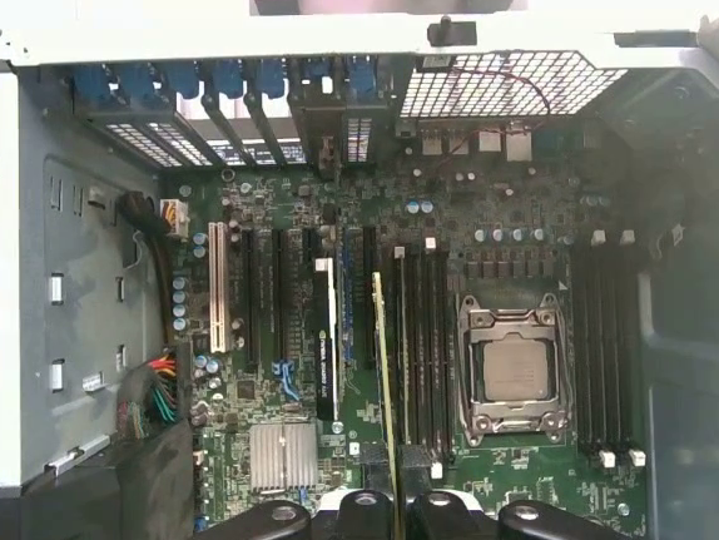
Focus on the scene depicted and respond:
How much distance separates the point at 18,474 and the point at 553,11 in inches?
16.95

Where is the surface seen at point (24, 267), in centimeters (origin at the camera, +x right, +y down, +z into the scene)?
(-13.4, -0.1, 19.7)

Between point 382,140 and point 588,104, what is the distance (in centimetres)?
12.6

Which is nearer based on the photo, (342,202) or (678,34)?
(678,34)

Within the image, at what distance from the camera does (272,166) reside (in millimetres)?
339

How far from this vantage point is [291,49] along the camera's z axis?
7.61 inches

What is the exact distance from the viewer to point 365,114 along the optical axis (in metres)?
0.246

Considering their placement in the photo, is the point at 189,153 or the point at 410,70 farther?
the point at 189,153

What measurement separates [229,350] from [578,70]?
0.872ft

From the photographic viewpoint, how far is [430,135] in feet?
1.093

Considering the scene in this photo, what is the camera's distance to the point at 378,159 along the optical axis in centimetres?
33.5

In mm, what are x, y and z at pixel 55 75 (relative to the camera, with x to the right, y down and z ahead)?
(-135, -86, 220)

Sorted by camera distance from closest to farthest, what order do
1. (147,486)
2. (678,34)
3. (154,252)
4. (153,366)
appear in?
(678,34) → (147,486) → (153,366) → (154,252)

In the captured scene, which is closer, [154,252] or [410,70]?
[410,70]

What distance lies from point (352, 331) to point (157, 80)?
0.192m

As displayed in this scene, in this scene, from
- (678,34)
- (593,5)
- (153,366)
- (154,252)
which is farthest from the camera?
(593,5)

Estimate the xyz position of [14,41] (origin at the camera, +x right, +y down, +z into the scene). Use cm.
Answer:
(-13.4, -8.8, 19.2)

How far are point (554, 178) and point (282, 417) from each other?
0.251 metres

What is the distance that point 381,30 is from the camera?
7.70 inches

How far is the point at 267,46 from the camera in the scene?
194mm

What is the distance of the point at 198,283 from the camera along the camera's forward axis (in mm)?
337

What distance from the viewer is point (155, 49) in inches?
7.58
